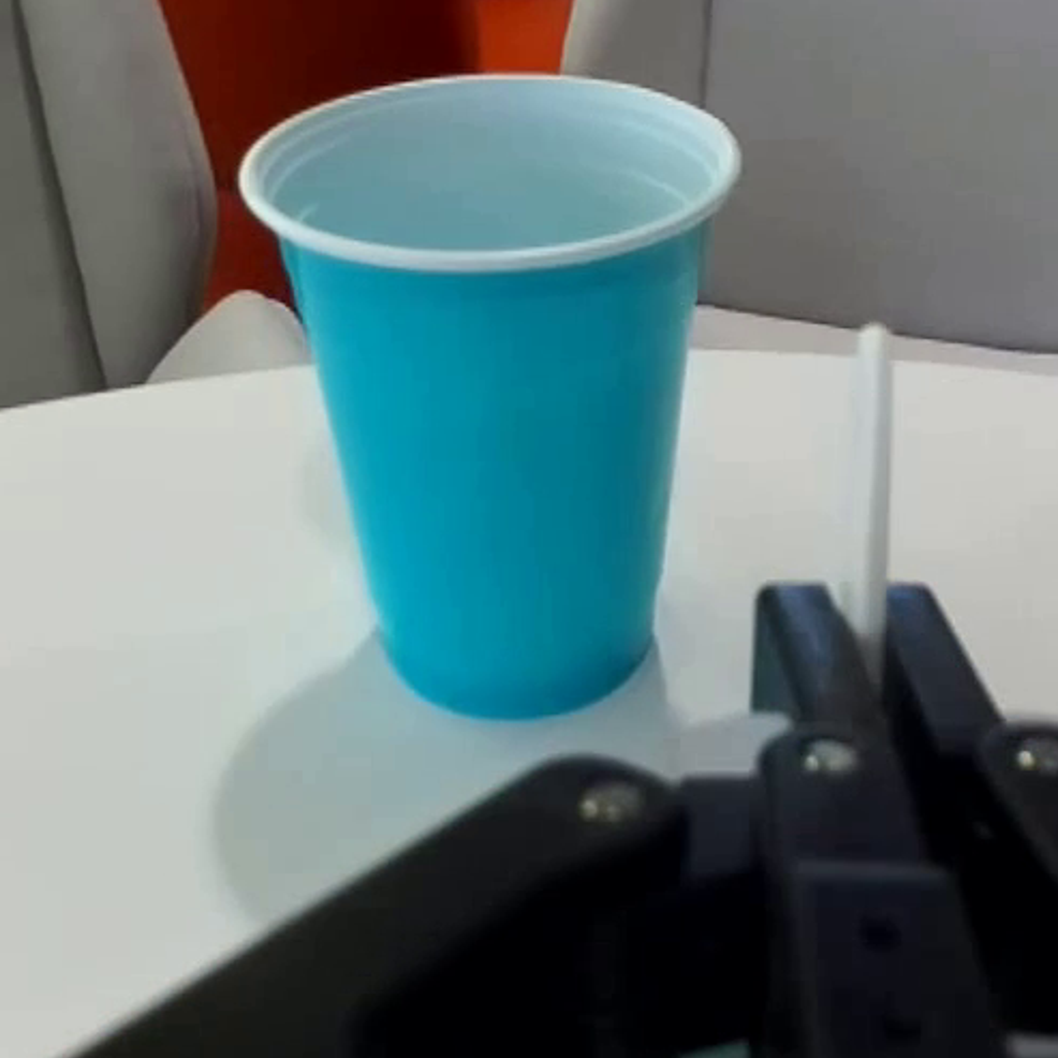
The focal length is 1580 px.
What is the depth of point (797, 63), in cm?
111.8
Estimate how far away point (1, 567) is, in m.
0.40
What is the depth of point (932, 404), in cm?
45.4
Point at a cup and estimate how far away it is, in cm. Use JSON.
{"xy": [490, 204], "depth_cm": 33.9}
